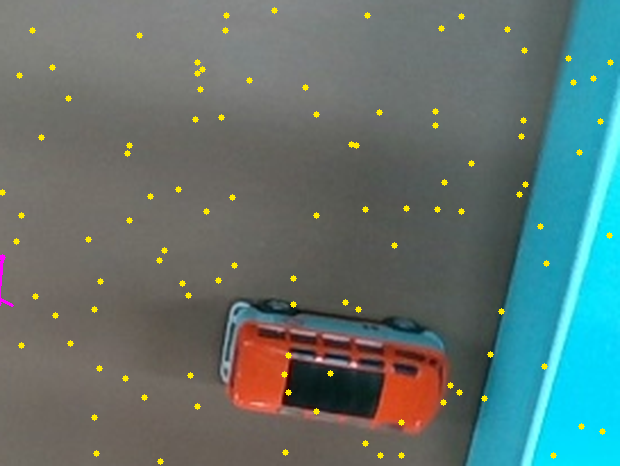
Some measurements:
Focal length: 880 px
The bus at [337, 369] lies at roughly 46 centimeters from the camera.
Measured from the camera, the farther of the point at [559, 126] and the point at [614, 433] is the point at [614, 433].
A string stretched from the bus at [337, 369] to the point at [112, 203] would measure 15 centimeters.
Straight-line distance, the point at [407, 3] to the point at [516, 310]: 17 centimeters.
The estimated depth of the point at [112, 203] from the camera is 48 centimeters.
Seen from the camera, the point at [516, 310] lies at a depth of 48 centimeters.
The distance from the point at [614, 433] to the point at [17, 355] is 36 centimeters.
